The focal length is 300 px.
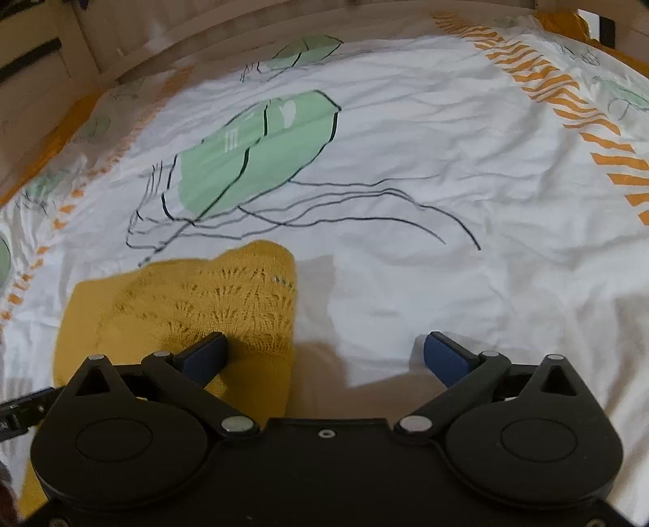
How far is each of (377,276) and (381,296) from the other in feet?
0.04

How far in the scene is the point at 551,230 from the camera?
0.15 meters

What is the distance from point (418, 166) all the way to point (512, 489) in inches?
8.81

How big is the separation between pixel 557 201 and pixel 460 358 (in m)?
0.16

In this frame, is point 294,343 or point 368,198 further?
point 368,198

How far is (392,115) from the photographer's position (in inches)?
10.96

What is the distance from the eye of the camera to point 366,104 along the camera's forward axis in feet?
0.99

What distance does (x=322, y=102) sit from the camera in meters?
0.33

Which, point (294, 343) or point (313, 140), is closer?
point (294, 343)

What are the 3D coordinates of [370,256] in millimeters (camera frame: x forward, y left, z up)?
(172, -24, 6)

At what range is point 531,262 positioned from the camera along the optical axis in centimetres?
14.3

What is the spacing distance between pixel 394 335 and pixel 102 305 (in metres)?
0.20

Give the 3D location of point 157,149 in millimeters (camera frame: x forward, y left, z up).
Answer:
(396, 267, 183)

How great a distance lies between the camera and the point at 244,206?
252mm

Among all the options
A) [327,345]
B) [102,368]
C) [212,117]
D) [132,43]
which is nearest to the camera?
[102,368]

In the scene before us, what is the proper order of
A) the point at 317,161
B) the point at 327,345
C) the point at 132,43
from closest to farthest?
the point at 327,345 < the point at 317,161 < the point at 132,43

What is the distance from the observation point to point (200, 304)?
146 millimetres

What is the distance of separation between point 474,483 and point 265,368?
0.333 feet

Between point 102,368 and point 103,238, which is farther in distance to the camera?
point 103,238

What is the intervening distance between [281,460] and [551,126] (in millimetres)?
336

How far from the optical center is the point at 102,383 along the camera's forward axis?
0.07 metres

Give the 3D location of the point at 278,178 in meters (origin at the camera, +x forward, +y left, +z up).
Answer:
(0.265, 0.045, 0.080)

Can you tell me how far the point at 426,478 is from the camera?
1.64 inches
